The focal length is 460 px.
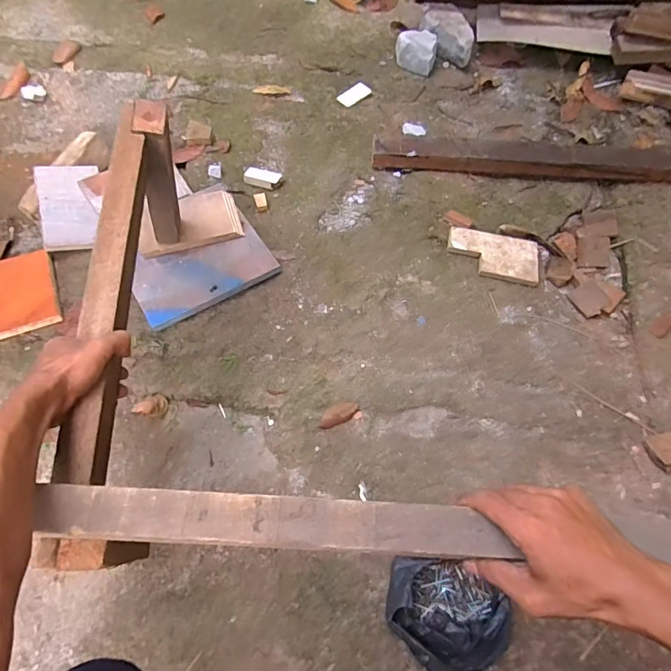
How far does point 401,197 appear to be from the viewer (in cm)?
95.9

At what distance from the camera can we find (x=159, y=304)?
795 millimetres

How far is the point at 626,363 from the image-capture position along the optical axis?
802 millimetres

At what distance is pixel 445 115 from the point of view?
107.3 cm

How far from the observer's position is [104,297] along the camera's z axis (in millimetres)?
507

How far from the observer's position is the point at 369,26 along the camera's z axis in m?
1.204

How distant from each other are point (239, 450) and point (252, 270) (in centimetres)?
31.8

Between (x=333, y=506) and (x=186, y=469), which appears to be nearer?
(x=333, y=506)

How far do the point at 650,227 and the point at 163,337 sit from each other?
96.9cm

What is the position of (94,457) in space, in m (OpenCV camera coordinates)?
(-0.237, 0.120, 0.448)

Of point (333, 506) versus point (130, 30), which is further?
point (130, 30)

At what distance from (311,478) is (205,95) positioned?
92.5 cm

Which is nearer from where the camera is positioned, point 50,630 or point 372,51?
point 50,630

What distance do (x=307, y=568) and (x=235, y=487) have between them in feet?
0.523

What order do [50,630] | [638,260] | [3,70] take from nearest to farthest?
[50,630]
[638,260]
[3,70]

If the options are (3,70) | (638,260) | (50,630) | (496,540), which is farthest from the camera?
(3,70)

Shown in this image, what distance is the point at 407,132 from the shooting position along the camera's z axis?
1.022 metres

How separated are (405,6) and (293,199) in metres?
0.731

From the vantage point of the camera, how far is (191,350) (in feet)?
2.537

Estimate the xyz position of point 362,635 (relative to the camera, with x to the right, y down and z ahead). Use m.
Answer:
(0.036, 0.399, 0.606)

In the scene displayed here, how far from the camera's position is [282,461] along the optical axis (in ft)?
2.339

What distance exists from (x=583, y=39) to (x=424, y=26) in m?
0.389

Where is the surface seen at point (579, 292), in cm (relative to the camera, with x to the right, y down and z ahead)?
(47.2, -8.4, 88.0)
